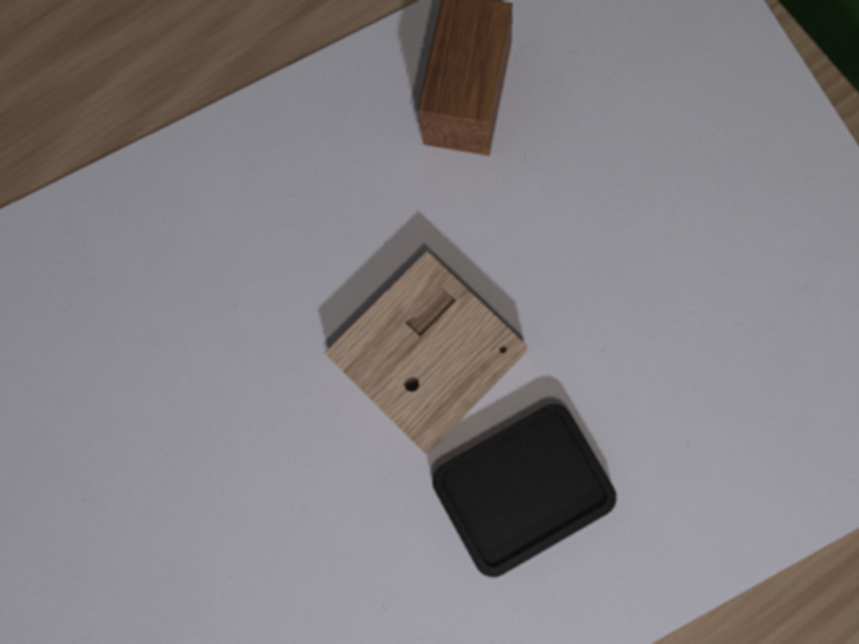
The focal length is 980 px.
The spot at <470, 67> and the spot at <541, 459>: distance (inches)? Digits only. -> 9
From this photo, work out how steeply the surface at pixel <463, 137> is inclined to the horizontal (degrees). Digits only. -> 90
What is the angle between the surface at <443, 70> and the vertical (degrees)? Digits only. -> 90
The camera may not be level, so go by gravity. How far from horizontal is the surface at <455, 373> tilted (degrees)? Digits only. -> 0
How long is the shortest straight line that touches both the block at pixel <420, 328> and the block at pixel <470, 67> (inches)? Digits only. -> 3
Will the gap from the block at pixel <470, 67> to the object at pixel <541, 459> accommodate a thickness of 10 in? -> no
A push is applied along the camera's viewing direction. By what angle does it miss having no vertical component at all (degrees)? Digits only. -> 78
